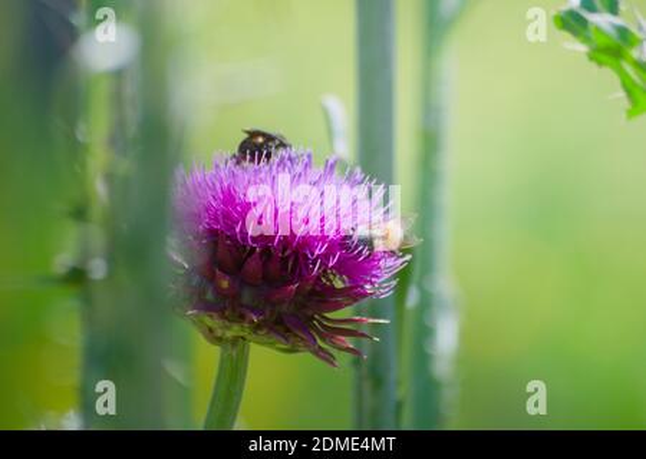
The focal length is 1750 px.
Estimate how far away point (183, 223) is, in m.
0.368
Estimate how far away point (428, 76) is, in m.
0.496
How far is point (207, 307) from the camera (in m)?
0.356
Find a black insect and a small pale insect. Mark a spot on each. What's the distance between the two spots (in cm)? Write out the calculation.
Black insect: at (260, 145), depth ~ 38.3 cm
Small pale insect: at (388, 235), depth ~ 37.5 cm
Offset across the image ~ 3.4 cm
Depth offset = 38.3 - 37.5 = 0.8 cm
Total distance = sqrt(offset across the image**2 + depth offset**2) = sqrt(3.4**2 + 0.8**2) = 3.5 cm
